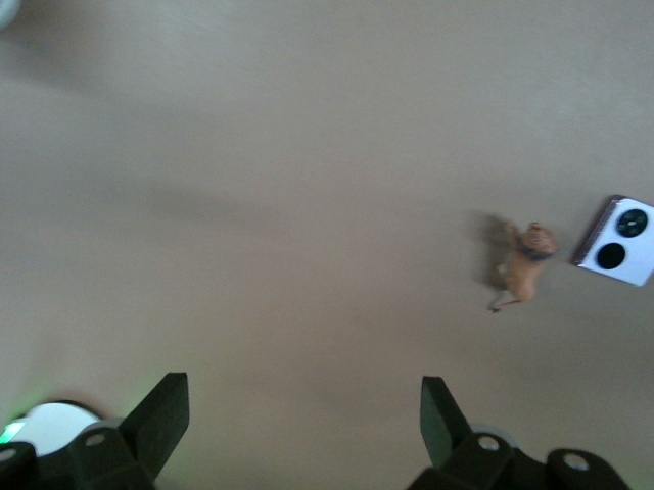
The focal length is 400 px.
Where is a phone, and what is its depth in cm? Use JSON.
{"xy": [615, 240], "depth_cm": 41.4}
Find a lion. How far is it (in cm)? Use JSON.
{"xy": [526, 263], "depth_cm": 39.7}
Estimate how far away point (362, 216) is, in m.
0.45
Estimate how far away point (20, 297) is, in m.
0.55
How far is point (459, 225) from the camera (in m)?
0.44
